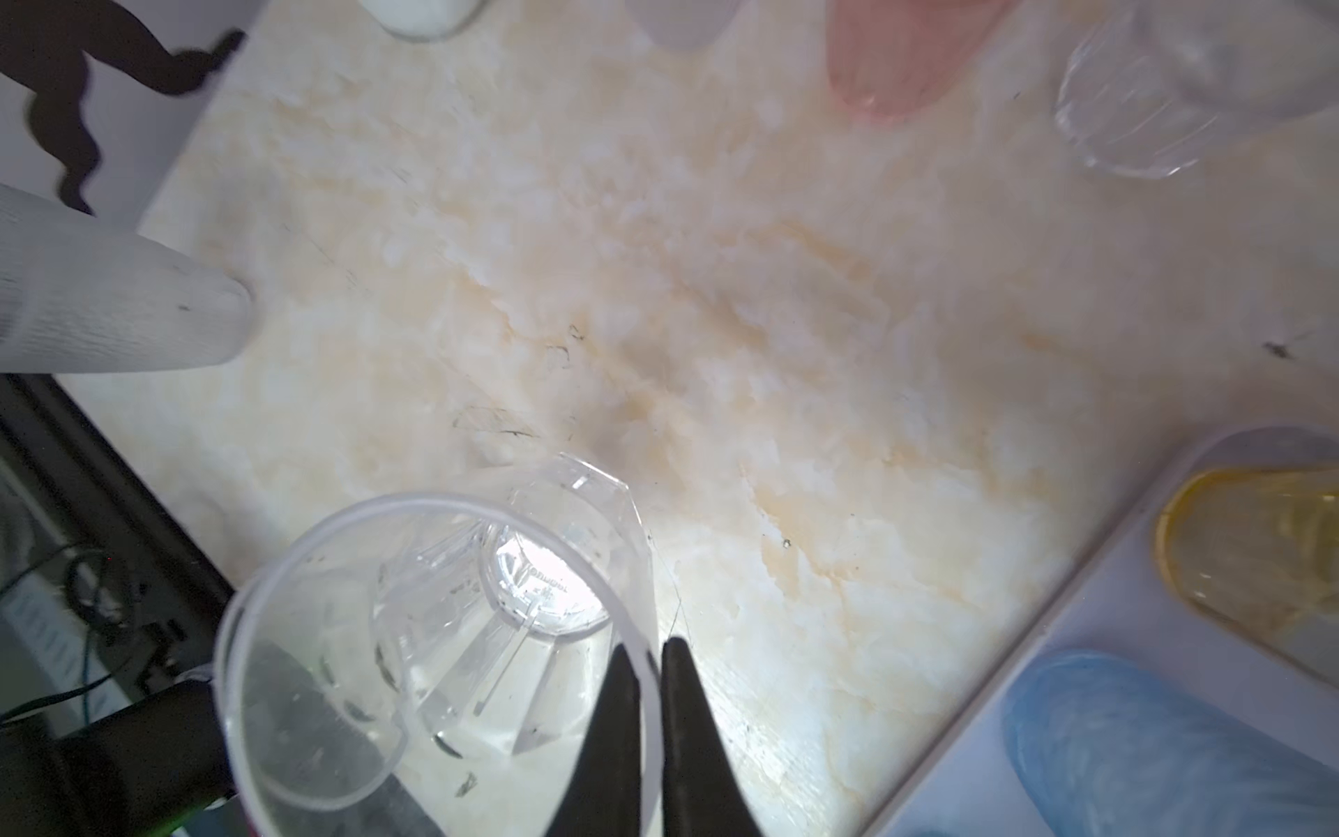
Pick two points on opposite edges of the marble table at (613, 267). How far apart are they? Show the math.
Physical size ≈ 53.0 cm
Endpoints: (223, 83), (1117, 504)
Size in pixels = √((1117 − 223)² + (504 − 83)²) = 988 px
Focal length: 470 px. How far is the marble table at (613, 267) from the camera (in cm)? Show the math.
Distance from the camera = focal length × physical size ÷ size in pixels = 470 × 53.0 ÷ 988 = 25.2 cm
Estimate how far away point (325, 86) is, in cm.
28.3
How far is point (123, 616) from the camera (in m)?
0.278
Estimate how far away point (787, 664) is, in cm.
21.8
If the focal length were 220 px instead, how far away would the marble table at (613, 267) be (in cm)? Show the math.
Distance from the camera = focal length × physical size ÷ size in pixels = 220 × 53.0 ÷ 988 = 11.8 cm
